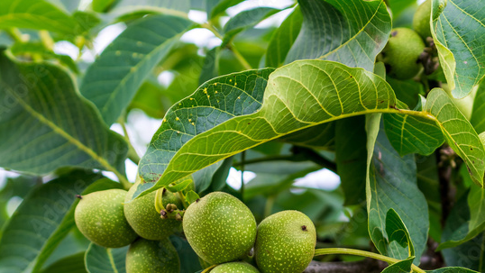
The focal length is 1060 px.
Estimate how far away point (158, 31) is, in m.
0.806
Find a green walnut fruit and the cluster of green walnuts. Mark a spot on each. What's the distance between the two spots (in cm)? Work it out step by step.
Green walnut fruit: at (219, 228), depth ~ 60.9 cm
Cluster of green walnuts: at (208, 240), depth ~ 61.2 cm
Gap across the image ~ 0.9 cm
Depth gap = 61.2 - 60.9 = 0.3 cm
Straight-line distance = sqrt(gap across the image**2 + depth gap**2) = sqrt(0.9**2 + 0.3**2) = 0.9 cm
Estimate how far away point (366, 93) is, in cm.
61.4
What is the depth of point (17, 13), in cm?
84.2
